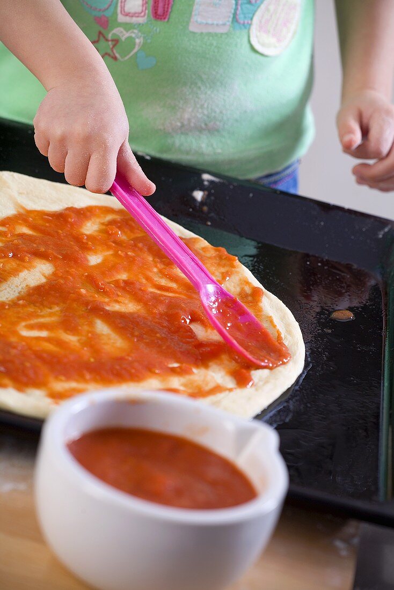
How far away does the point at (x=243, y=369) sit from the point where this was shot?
0.599 m.
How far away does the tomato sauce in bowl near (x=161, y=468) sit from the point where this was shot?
0.435 m.
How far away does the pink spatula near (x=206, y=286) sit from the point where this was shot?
0.637 m.
